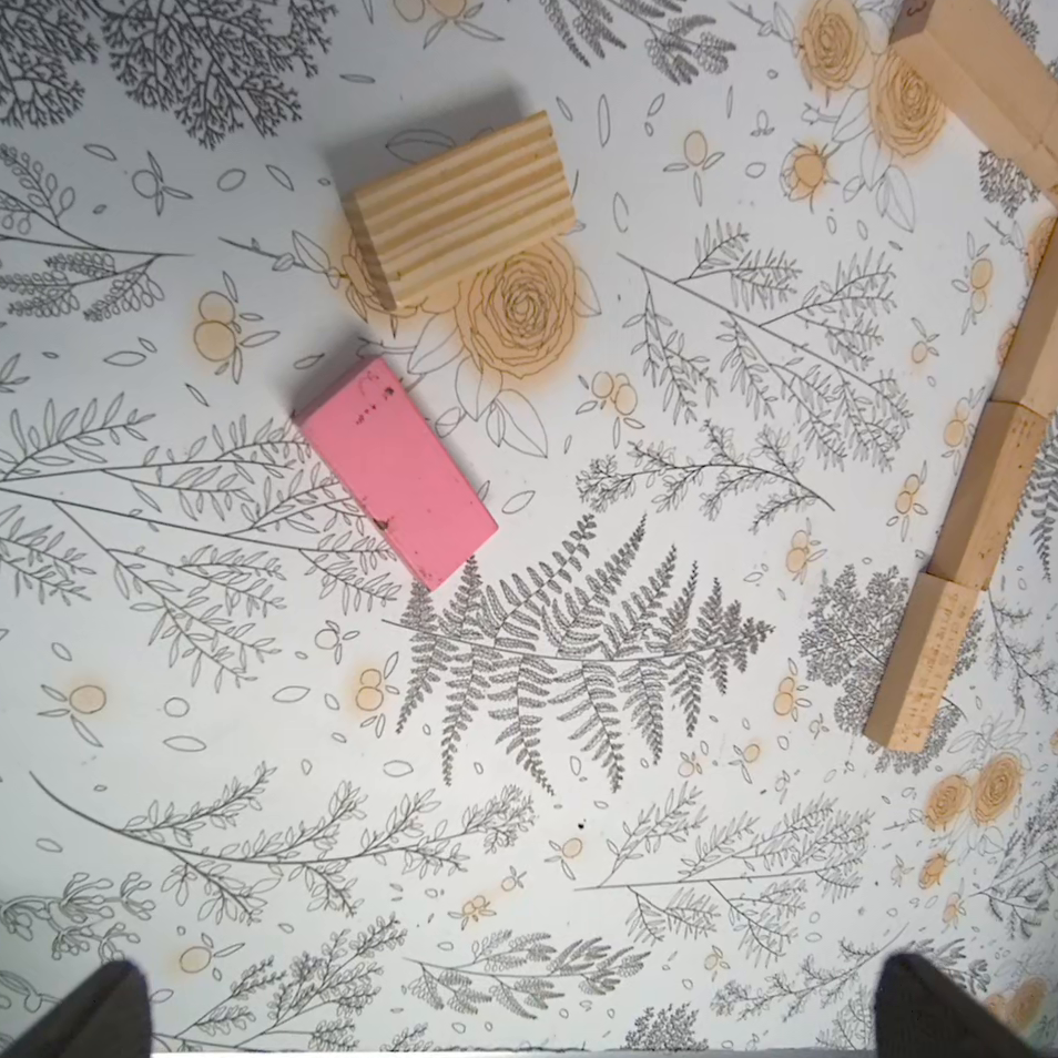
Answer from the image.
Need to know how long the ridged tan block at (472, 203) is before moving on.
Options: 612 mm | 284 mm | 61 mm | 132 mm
61 mm
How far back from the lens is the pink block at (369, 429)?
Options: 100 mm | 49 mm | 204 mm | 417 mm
204 mm
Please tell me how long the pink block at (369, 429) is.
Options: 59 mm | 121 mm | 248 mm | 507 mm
59 mm
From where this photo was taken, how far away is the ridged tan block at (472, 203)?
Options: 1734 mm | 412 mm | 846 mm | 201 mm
201 mm
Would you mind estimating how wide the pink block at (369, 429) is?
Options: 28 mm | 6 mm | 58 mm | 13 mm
28 mm
